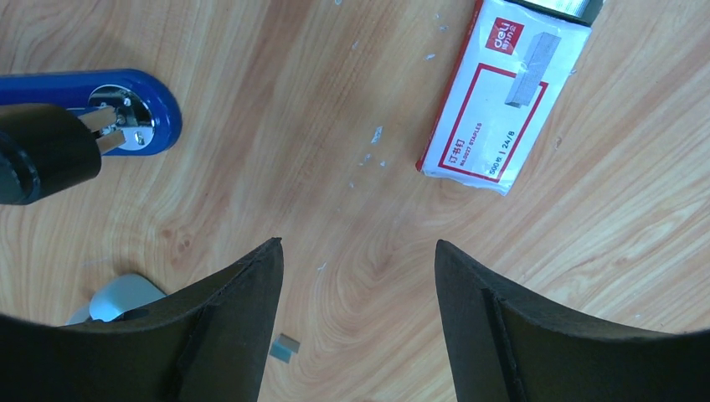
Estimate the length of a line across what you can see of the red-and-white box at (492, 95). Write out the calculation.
True span: about 3.9 cm
Opposite edges: (452, 80), (547, 116)
Span in pixels = sqrt((547 - 452)^2 + (116 - 80)^2) = 102 px
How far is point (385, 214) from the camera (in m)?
0.18
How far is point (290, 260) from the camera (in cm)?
19.6
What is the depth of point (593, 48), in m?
0.13
